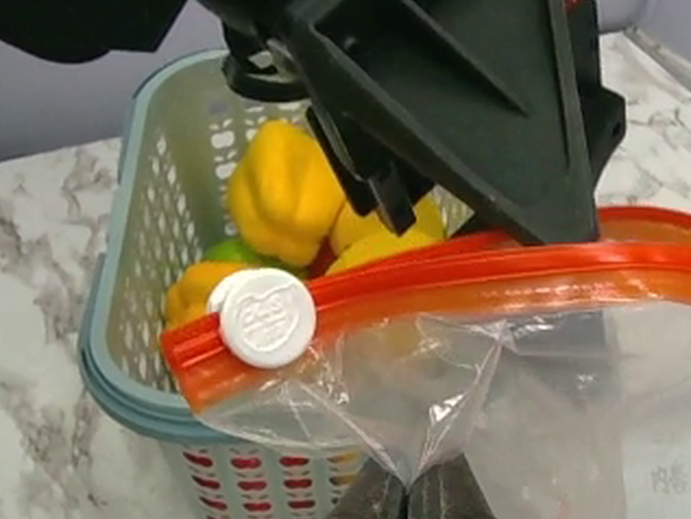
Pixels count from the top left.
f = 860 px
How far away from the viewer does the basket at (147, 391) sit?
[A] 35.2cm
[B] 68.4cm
[A] 35.2cm

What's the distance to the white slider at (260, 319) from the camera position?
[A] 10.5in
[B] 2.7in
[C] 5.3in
[C] 5.3in

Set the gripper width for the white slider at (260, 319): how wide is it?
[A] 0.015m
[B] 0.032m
[A] 0.015m

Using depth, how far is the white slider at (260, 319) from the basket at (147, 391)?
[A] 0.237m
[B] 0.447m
[A] 0.237m

